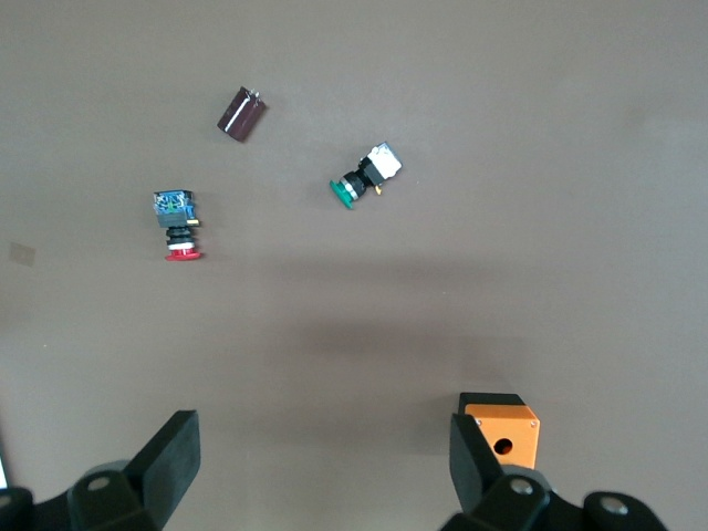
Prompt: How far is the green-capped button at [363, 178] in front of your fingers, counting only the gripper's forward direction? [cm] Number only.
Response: 32.8

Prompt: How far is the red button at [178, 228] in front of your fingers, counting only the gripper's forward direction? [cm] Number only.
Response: 33.3

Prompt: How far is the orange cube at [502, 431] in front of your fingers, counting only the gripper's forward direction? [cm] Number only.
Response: 30.6

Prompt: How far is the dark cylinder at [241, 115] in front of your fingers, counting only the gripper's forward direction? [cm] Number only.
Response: 32.2

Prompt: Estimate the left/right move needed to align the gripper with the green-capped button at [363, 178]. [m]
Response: right 0.021

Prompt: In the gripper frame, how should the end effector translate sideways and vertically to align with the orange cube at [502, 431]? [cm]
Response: right 18.1 / down 16.6

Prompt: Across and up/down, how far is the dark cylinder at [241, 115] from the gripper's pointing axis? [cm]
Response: left 11.0 / up 18.8

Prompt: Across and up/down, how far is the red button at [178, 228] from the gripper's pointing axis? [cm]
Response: left 18.9 / up 6.6

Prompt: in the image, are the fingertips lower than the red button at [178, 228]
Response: yes

